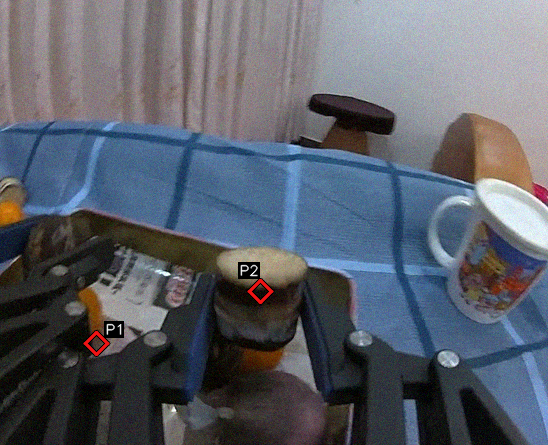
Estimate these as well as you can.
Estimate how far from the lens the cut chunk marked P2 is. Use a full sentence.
The z-distance from the camera to the cut chunk marked P2 is 95 millimetres.

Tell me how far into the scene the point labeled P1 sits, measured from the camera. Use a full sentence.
The point labeled P1 sits 146 millimetres from the camera.

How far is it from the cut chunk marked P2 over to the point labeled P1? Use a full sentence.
The distance of the cut chunk marked P2 from the point labeled P1 is about 125 millimetres.

